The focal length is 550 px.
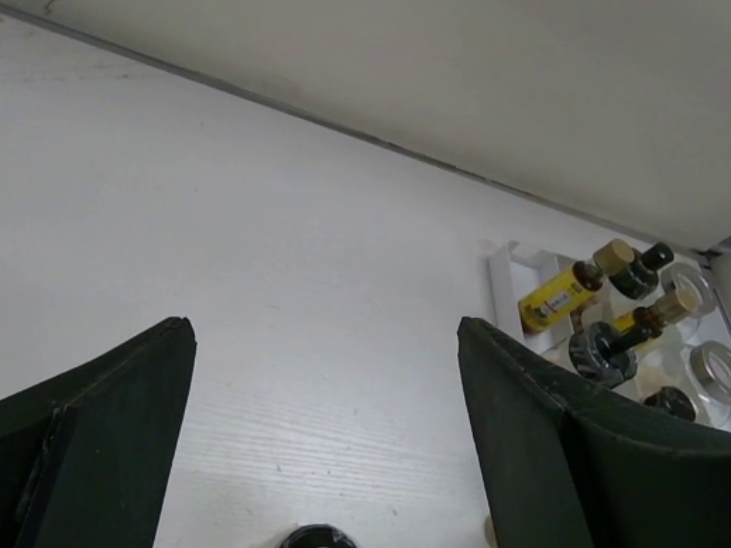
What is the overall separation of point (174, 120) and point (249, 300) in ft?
0.74

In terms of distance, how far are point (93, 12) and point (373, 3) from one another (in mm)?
303

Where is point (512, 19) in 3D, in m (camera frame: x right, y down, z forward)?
(0.160, -0.276, 0.598)

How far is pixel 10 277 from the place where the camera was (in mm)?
424

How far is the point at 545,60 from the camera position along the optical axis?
64.0cm

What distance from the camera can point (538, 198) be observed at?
82.4cm

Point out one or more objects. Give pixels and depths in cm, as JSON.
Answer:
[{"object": "silver-lidded jar", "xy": [723, 370], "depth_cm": 58.7}]

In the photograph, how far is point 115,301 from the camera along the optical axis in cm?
45.2

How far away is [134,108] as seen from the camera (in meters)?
0.57

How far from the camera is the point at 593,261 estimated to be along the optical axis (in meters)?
0.56

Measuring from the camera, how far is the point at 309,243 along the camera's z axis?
1.892ft

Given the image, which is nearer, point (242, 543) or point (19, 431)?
point (19, 431)

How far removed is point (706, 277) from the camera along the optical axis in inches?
36.91

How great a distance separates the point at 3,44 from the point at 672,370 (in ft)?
2.50

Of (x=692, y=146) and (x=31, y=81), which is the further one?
(x=692, y=146)

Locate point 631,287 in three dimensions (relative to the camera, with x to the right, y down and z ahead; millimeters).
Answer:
(264, 13, 554)

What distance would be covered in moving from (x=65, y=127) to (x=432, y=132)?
43.5 cm

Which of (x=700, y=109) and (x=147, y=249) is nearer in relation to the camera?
(x=147, y=249)
